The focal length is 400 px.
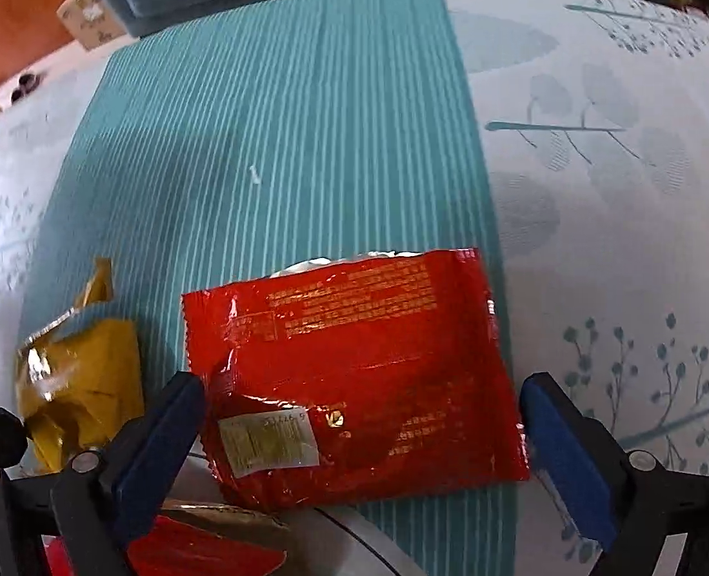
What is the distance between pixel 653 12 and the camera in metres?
0.144

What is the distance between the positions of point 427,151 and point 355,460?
0.336 ft

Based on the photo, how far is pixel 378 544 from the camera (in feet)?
0.314

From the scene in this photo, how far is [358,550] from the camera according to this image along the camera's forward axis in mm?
96

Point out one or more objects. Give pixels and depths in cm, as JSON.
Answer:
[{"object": "flat red packet", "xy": [358, 377], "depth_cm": 10.2}]

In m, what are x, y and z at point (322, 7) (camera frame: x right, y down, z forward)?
(-0.018, -0.148, 0.171)

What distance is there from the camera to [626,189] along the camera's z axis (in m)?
0.116

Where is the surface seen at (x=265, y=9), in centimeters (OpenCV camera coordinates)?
(-5.1, -15.6, 17.9)

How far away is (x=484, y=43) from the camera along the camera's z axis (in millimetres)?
146

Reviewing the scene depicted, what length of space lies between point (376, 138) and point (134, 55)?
182mm

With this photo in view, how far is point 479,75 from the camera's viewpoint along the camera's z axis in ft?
0.460

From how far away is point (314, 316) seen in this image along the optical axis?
0.108 m

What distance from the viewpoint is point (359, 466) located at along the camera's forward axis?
0.319 feet

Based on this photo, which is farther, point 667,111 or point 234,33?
point 234,33

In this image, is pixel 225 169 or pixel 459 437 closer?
pixel 459 437

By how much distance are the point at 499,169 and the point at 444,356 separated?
0.225ft

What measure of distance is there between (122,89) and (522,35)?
0.707ft

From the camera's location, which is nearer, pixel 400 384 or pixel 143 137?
pixel 400 384
